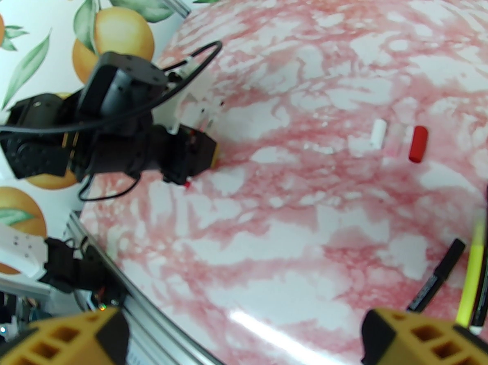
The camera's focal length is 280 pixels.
If the gripper's shell got scuffed by the red cap at <419, 143>, which side, right or left in the camera's view, would the scuff most likely be on? Answer: right
Sweeping upward from the bottom border of the picture, would the red cap at <419, 143> be reached before the black cap at <453, 253>? Answer: no
Reading the photo row by row from the top, which of the red cap at <419, 143> or the black cap at <453, 253> would you reach first? Answer: the red cap
In normalised coordinates running from -1 at the right edge to +1 at the left edge, is the red cap at <419, 143>'s horizontal coordinate positive or negative? Answer: negative
